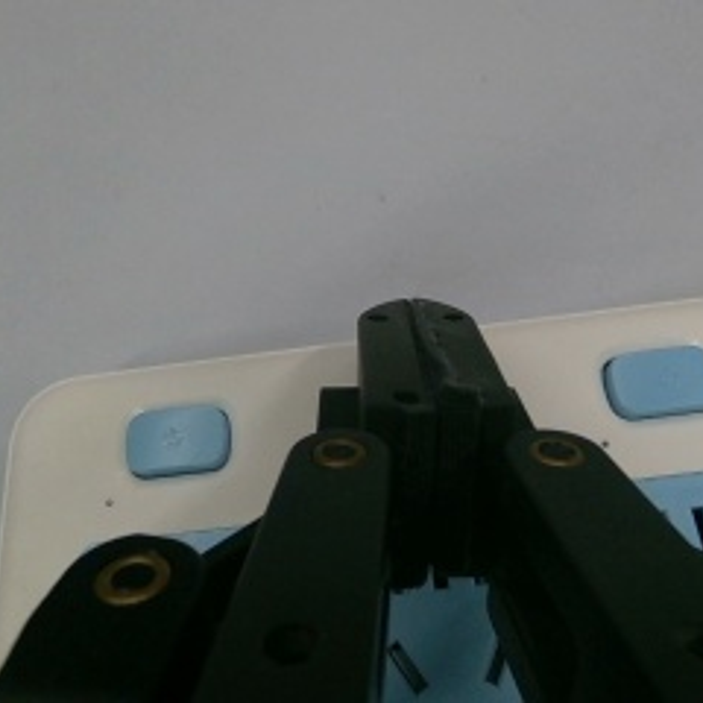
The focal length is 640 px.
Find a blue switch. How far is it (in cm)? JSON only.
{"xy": [660, 382], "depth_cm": 10.8}
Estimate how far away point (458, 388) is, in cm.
7.9
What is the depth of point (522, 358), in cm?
11.3
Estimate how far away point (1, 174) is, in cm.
17.7
